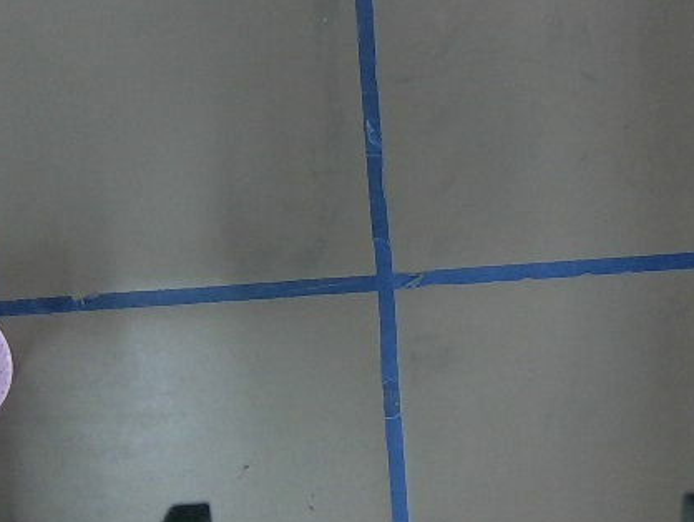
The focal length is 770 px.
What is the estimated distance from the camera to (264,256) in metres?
0.473

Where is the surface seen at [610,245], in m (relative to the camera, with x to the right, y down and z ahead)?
(0.161, -0.010, 0.462)

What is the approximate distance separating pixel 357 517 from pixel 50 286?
239 mm

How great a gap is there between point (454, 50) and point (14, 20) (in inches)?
10.31

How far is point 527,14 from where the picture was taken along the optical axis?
0.446 m

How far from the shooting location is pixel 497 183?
1.510 ft

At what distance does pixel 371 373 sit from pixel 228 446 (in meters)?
0.101

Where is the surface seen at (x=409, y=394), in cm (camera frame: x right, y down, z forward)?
(3.9, 8.3, 48.0)

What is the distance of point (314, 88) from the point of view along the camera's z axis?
18.05 inches

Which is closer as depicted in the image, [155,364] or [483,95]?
[483,95]

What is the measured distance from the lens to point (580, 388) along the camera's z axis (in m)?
0.475

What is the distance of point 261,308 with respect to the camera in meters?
0.478

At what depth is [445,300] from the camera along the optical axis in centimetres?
47.1

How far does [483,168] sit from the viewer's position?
46.0 centimetres

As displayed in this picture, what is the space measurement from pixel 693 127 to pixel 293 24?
0.815ft

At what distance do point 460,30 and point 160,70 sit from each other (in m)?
0.181

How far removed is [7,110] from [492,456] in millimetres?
364

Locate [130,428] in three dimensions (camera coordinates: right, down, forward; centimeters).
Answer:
(-13.5, 10.4, 49.1)

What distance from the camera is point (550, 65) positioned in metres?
0.450
